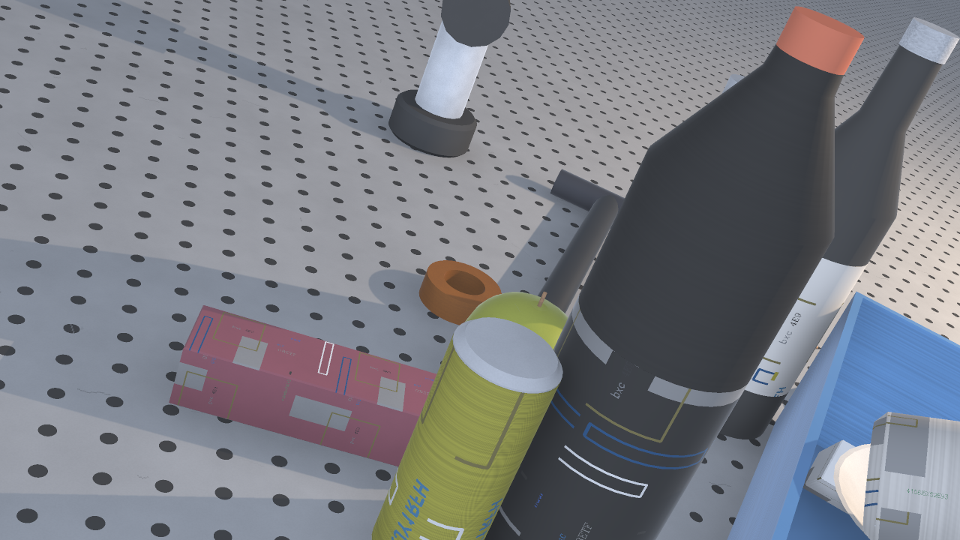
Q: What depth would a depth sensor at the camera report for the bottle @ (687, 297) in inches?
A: 16.8
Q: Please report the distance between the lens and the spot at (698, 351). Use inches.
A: 17.2
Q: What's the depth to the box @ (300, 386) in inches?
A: 21.7
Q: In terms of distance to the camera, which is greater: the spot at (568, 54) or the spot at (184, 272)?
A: spot at (568, 54)
